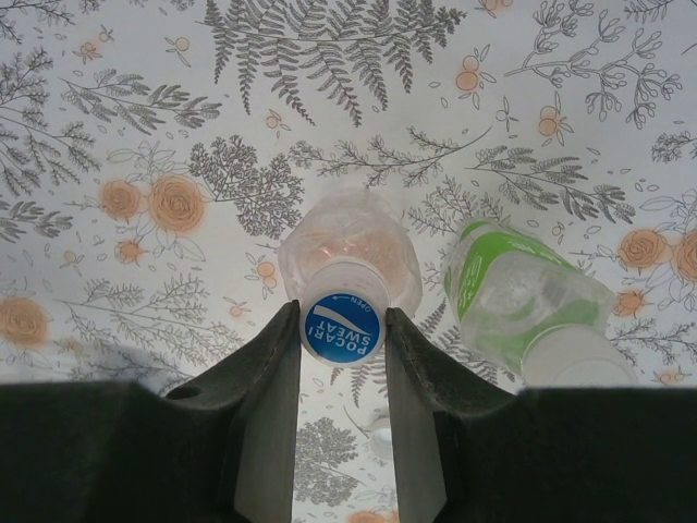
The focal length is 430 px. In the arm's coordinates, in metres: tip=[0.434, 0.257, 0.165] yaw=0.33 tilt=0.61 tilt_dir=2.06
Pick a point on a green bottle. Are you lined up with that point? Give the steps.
Green bottle: at (512, 288)
Where the gripper would land if lowered vertically: (345, 314)
Offset right in the picture ≈ 0.065 m
Offset up in the picture ≈ 0.000 m
Picture right, in the arm's axes = (cos(yaw), sin(yaw)) = (cos(0.33), sin(0.33)) = (0.946, 0.324)
Picture up, in the arm's axes = (-sin(yaw), cos(yaw)) = (-0.324, 0.946)
Move = offset right · picture right + offset up · picture up = 0.065 · (0.946, 0.324) + 0.000 · (-0.324, 0.946) = (0.061, 0.021) m
Goal = tip + move = (0.434, 0.257) + (0.061, 0.021) = (0.495, 0.278) m
Length of the move = √(0.061² + 0.021²) = 0.065 m
Lined up (within 0.02 m)? 0.065 ≥ 0.02, so no
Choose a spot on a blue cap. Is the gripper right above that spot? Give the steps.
Blue cap: at (343, 330)
Where the gripper would land if lowered vertically: (345, 314)
Offset right in the picture ≈ 0.002 m
Offset up in the picture ≈ 0.002 m
Picture right, in the arm's axes = (cos(yaw), sin(yaw)) = (cos(0.33), sin(0.33)) = (0.946, 0.324)
Picture up, in the arm's axes = (-sin(yaw), cos(yaw)) = (-0.324, 0.946)
Move = offset right · picture right + offset up · picture up = 0.002 · (0.946, 0.324) + 0.002 · (-0.324, 0.946) = (0.001, 0.003) m
Goal = tip + move = (0.434, 0.257) + (0.001, 0.003) = (0.435, 0.260) m
Length of the move = √(0.001² + 0.003²) = 0.003 m
Lined up (within 0.02 m)? 0.003 < 0.02, so yes
